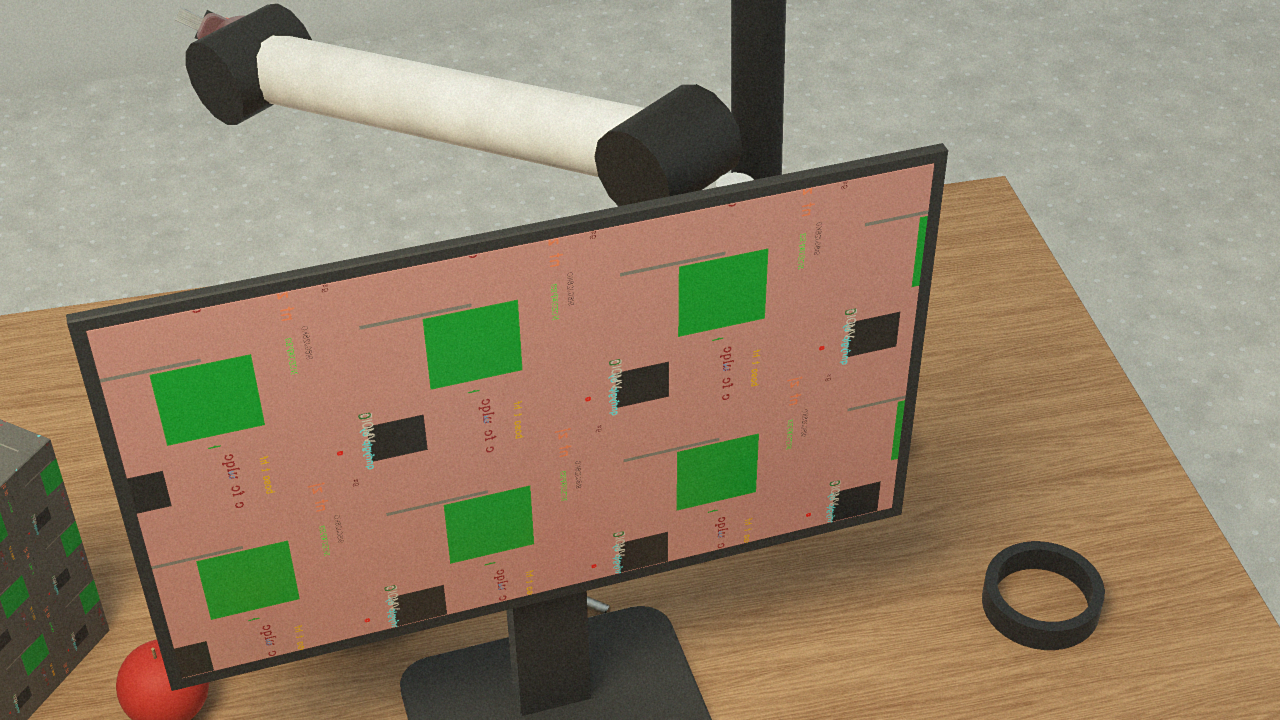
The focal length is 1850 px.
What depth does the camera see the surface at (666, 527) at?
4.3 feet

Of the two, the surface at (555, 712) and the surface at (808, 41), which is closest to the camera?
The surface at (555, 712)

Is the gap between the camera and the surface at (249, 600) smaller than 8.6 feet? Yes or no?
Yes

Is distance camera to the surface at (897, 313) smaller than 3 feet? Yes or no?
No

